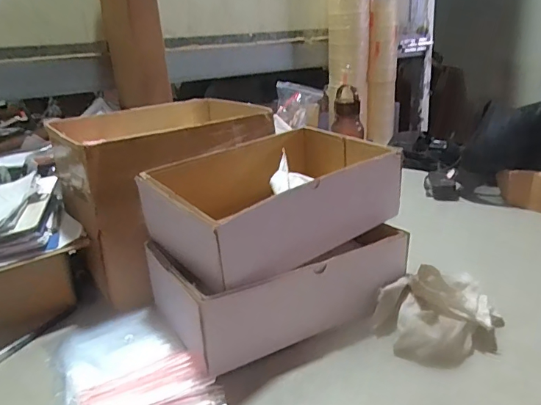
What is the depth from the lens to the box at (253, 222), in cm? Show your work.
Opposite edges: (148, 236), (402, 164)
Physical size across the line of sight: about 36.2 cm
Size in the image = sqrt((402 - 148)^2 + (236 - 164)^2) = 264 px
Focal length: about 460 px
Distance from the camera = focal length * physical size / size in the image = 460 * 36.2 / 264 = 63.1 cm
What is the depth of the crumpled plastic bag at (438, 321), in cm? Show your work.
Opposite edges: (371, 319), (503, 319)
Physical size across the line of sight: about 16.3 cm
Size in the image = 503 - 371 = 132 px
Distance from the camera = focal length * physical size / size in the image = 460 * 16.3 / 132 = 56.8 cm
